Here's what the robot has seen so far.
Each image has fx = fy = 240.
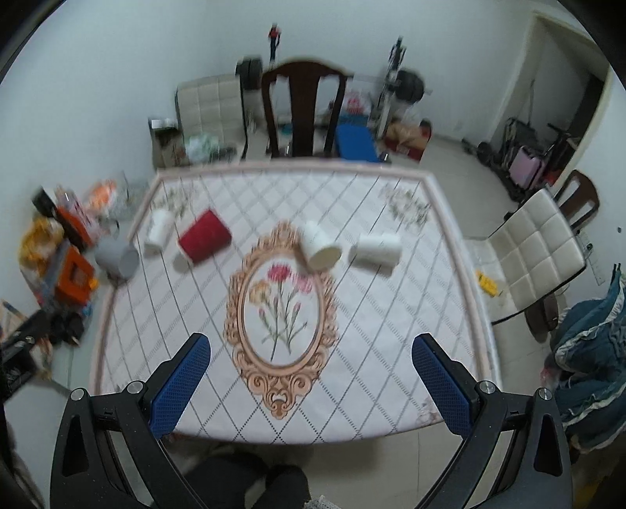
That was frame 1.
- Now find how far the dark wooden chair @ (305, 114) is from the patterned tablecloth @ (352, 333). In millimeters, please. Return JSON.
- {"answer_mm": 1106}
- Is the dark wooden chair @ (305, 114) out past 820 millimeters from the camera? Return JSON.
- {"answer": true}
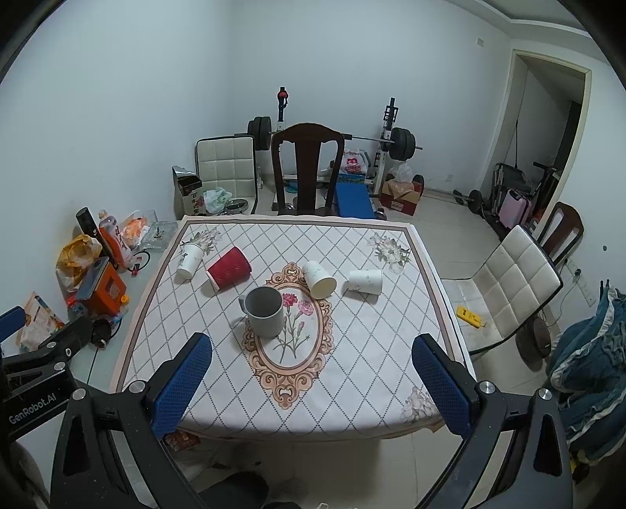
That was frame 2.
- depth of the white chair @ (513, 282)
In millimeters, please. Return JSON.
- {"answer_mm": 838}
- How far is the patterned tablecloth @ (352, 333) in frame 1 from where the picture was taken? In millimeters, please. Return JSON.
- {"answer_mm": 439}
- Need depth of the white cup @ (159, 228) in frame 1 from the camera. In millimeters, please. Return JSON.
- {"answer_mm": 479}
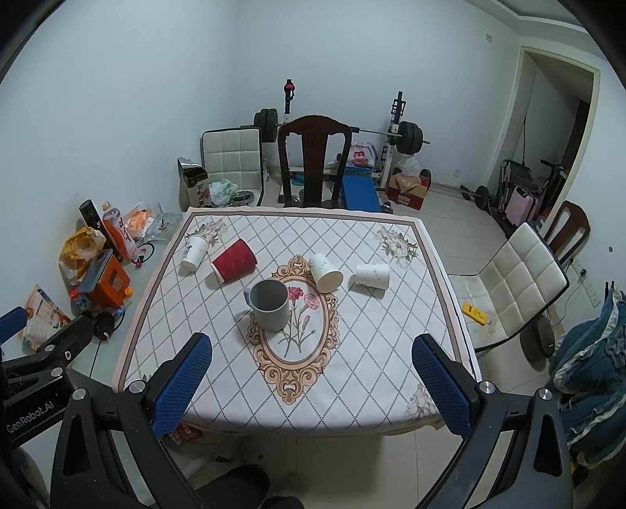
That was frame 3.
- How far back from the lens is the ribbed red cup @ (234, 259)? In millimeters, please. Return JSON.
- {"answer_mm": 608}
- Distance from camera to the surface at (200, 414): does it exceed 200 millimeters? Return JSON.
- {"answer": true}
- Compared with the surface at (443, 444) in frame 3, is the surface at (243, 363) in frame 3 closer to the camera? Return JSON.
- {"answer": true}
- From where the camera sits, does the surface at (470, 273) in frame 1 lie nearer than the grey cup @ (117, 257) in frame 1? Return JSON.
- {"answer": false}
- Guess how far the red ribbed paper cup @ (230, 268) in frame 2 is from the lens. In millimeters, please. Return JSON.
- {"answer_mm": 615}
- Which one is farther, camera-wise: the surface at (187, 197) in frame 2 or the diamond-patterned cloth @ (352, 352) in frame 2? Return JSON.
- {"answer": "surface at (187, 197) in frame 2"}
